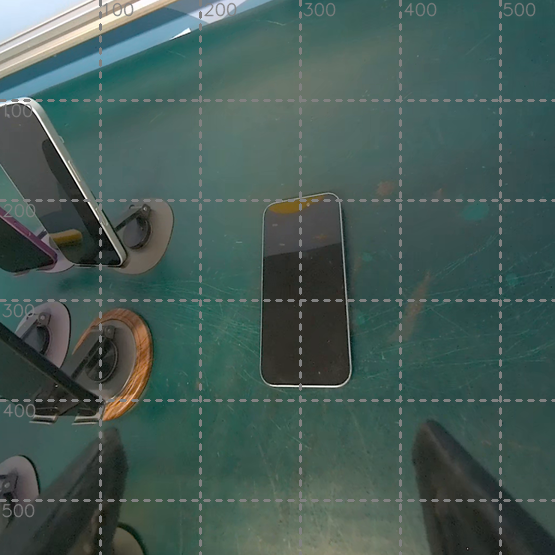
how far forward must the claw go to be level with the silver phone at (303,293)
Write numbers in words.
eighteen centimetres
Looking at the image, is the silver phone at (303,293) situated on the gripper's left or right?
right
